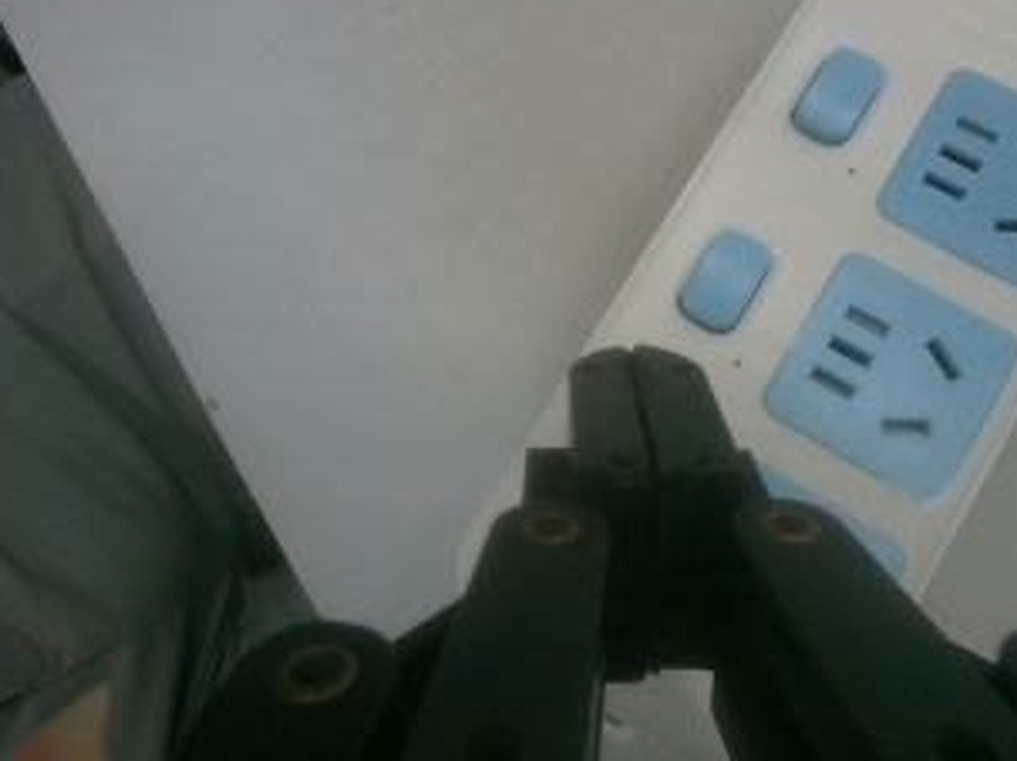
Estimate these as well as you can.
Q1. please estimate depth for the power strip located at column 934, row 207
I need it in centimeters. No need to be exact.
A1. Around 13 cm.

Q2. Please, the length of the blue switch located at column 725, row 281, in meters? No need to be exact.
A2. 0.02 m end to end.

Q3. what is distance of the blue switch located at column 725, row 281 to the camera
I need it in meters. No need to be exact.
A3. Its depth is about 0.13 m.

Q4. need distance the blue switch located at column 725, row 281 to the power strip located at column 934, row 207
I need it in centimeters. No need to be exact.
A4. Just about 4 cm.

